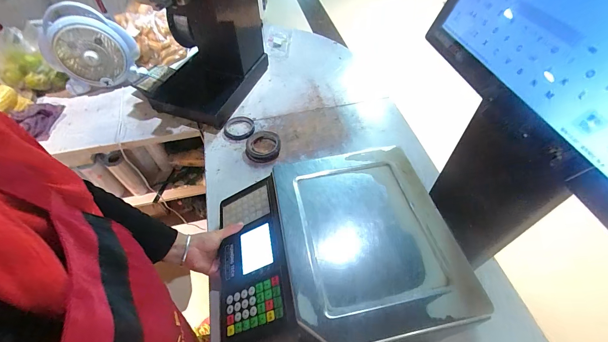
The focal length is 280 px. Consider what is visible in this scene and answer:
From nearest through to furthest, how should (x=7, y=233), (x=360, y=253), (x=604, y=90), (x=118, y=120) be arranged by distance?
(x=7, y=233) < (x=604, y=90) < (x=360, y=253) < (x=118, y=120)

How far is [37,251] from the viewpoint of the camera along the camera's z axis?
0.644ft

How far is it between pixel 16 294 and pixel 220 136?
687 millimetres

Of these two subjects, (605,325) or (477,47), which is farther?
(605,325)

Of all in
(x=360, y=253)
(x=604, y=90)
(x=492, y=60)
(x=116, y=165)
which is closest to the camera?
(x=604, y=90)

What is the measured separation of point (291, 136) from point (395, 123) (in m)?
0.328

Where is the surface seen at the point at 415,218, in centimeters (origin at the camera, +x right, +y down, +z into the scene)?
(20.4, 8.7, 50.8)

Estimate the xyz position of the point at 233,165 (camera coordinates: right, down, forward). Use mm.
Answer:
(-195, -15, 770)

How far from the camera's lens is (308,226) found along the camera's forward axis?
51.0cm

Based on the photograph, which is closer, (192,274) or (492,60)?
(492,60)

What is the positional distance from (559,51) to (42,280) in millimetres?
486

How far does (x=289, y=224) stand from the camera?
0.508 meters

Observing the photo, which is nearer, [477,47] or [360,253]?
[477,47]

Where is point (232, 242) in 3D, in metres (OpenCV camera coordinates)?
(-0.146, 0.145, 0.564)

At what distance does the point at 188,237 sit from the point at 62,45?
0.802 metres

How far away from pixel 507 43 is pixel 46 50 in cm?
120.1

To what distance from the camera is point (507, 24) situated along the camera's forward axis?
0.321 m

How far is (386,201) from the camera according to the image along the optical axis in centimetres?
53.4

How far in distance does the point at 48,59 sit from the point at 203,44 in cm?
49.5

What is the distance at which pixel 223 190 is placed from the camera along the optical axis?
2.341ft

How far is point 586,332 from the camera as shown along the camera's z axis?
1461 mm

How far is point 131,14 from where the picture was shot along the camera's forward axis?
0.973 m

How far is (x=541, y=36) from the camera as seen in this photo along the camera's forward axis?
290 millimetres
